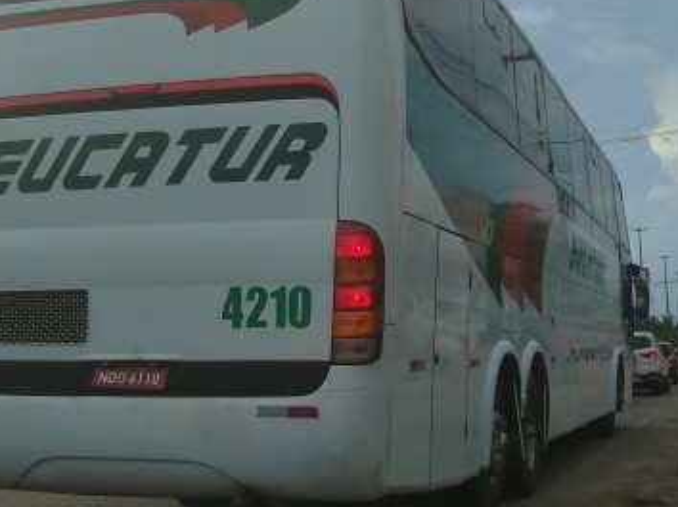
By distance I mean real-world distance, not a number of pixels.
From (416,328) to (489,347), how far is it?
208cm

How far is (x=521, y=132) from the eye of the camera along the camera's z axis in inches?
408

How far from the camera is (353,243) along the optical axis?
600 centimetres

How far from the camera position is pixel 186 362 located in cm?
616

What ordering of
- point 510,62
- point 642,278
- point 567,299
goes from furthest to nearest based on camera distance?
point 642,278 > point 567,299 > point 510,62

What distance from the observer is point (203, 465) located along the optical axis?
6011 millimetres

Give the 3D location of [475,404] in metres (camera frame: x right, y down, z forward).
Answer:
(0.95, 1.06, 8.17)

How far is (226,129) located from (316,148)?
52 cm

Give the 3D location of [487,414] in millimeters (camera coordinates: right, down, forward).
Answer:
(1068, 1159, 8443)

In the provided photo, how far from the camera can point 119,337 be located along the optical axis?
20.6ft

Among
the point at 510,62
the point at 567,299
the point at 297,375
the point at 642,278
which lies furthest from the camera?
the point at 642,278

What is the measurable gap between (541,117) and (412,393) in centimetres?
566

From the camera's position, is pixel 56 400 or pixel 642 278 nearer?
pixel 56 400

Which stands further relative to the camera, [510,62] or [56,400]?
[510,62]

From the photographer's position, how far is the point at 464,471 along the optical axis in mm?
7765

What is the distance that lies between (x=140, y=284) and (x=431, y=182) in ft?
6.33

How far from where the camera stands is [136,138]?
6347mm

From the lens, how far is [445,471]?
7.26 metres

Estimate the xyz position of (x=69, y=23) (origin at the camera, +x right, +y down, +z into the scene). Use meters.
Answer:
(-1.59, -1.36, 6.60)

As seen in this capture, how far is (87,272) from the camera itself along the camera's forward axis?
6369mm

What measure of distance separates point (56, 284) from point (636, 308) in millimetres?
16126

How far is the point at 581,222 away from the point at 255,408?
8.93m
